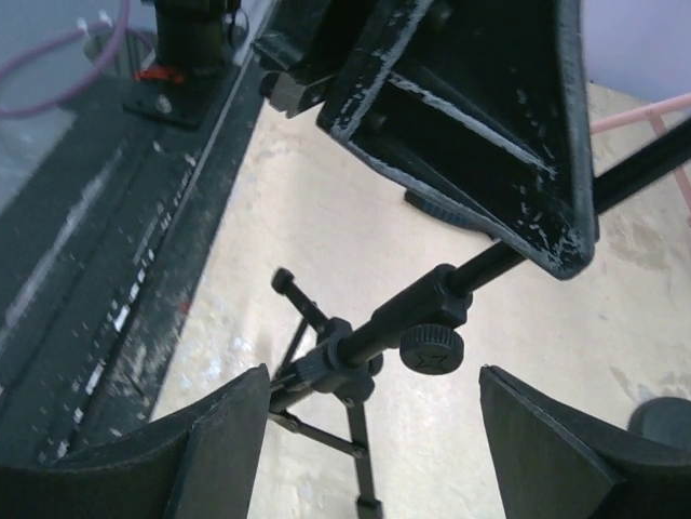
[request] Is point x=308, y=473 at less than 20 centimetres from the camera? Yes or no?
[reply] No
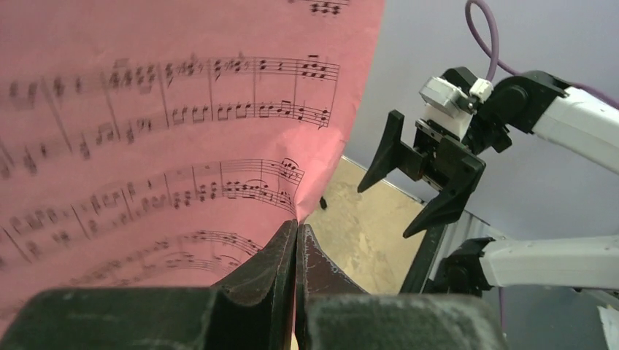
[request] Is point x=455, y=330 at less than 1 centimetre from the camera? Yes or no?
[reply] No
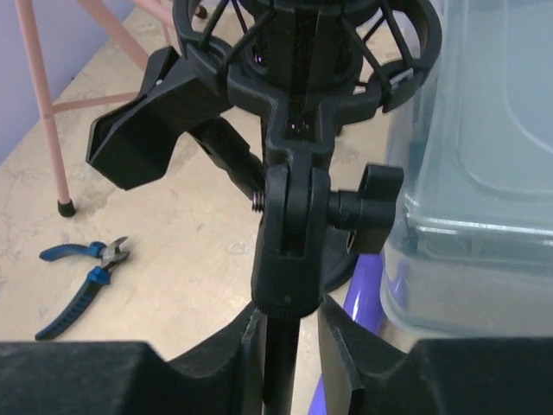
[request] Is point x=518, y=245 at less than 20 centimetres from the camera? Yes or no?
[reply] Yes
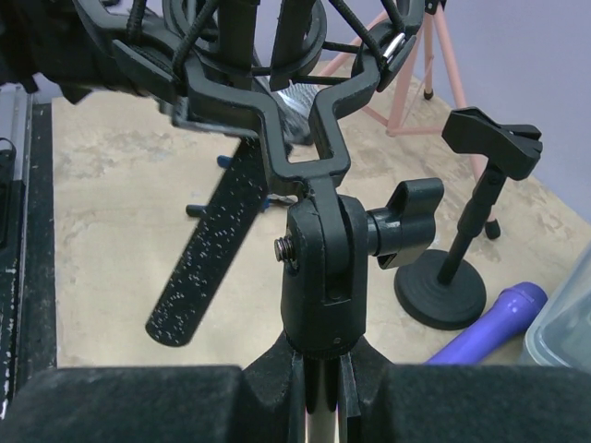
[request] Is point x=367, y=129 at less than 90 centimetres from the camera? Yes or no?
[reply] Yes
